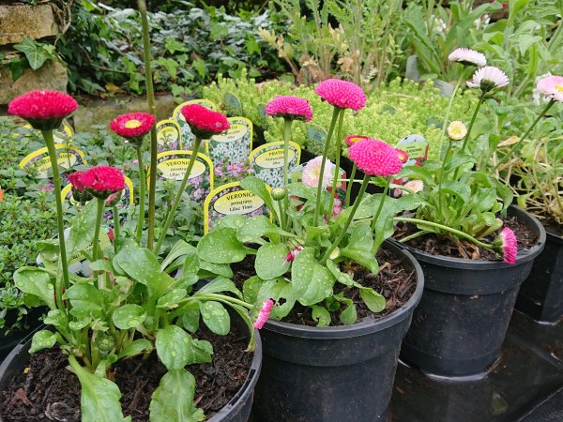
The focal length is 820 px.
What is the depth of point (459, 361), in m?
0.737
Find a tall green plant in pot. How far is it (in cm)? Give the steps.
Location: (464, 251)
Edges: (456, 375), (470, 52)
Apparent span = √((470 − 456)² + (375 − 52)²) = 323 px
Physical span ≈ 28.2 cm
Distance from the camera = focal length × physical span / apparent span = 820 × 28.2 / 323 = 71.6 cm
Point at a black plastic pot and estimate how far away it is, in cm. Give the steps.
Location: (466, 309)
Edges: (421, 369), (532, 216)
Apparent span = √((532 − 421)² + (369 − 216)²) = 189 px
Physical span ≈ 16.6 cm
Distance from the camera = focal length × physical span / apparent span = 820 × 16.6 / 189 = 72.0 cm
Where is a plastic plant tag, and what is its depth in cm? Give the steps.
Location: (124, 195)
Edges: (61, 197), (132, 193)
Apparent span = √((132 − 61)² + (197 − 193)²) = 71 px
Physical span ≈ 5.9 cm
Distance from the camera = focal length × physical span / apparent span = 820 × 5.9 / 71 = 68.1 cm
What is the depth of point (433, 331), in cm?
72.5
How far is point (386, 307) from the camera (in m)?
0.627
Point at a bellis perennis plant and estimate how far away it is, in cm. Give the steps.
Location: (125, 281)
Edges: (63, 93), (170, 419)
Apparent span = √((170 − 63)² + (419 − 93)²) = 343 px
Physical span ≈ 22.7 cm
Distance from the camera = focal length × physical span / apparent span = 820 × 22.7 / 343 = 54.3 cm
